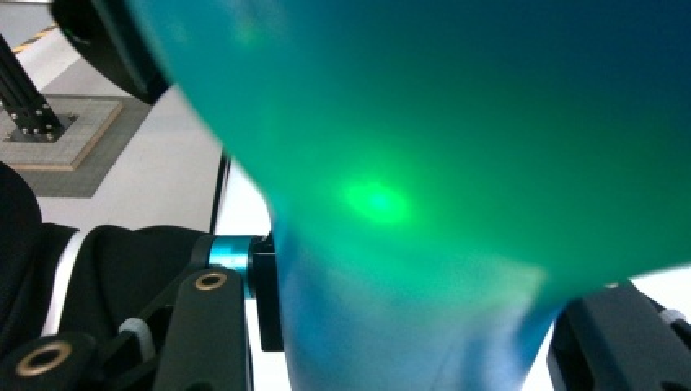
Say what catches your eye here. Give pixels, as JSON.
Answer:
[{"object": "bulb", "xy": [424, 163]}]

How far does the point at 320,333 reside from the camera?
0.071 m

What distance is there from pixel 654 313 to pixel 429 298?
0.044 meters

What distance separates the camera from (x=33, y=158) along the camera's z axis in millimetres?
1276

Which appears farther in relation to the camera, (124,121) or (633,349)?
(124,121)

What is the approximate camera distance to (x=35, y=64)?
181.2 centimetres

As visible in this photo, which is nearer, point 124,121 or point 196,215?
point 196,215

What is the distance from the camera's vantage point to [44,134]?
4.399 ft

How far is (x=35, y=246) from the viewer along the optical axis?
0.973 ft

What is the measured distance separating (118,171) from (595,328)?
4.919 ft

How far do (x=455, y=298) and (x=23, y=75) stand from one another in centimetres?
170.4

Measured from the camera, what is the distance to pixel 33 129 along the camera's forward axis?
1.323 m

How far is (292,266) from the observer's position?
0.228ft

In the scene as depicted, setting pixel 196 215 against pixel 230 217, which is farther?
pixel 196 215

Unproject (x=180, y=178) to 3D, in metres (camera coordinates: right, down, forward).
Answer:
(-0.592, -0.059, 1.268)

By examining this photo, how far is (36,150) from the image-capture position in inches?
51.41

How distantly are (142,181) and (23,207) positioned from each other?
104.0cm

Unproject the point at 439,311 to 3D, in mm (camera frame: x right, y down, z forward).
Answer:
(16, 20, 60)
